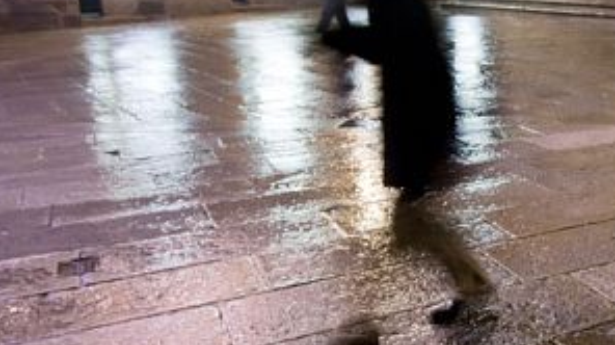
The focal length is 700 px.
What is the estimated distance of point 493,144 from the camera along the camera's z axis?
5394mm

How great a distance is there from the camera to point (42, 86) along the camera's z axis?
9.36 metres

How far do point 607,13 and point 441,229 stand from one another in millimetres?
13503

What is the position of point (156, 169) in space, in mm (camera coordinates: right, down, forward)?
(-1019, -20, 5334)

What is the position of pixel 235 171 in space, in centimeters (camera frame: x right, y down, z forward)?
(-46, -1, 517)

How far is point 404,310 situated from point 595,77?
20.3ft

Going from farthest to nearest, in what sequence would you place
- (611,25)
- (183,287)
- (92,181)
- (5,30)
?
1. (5,30)
2. (611,25)
3. (92,181)
4. (183,287)

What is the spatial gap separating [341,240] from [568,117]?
3.39m

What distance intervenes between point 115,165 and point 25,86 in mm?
4482

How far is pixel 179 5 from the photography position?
20.2m

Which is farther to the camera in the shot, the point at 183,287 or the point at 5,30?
the point at 5,30

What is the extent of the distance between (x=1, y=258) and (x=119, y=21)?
632 inches

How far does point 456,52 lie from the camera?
1031 cm

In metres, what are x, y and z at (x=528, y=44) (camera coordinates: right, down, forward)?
(3.66, -2.12, 11.07)

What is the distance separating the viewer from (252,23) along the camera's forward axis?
17.1m

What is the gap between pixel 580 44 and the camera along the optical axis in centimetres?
1088

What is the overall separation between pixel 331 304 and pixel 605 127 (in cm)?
375

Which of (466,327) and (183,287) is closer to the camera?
(466,327)

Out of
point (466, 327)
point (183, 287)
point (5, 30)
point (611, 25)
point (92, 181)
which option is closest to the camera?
point (466, 327)

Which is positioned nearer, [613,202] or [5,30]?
[613,202]

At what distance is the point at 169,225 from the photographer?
417 cm

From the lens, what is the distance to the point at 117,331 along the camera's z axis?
3000mm

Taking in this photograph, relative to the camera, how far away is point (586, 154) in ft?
16.3
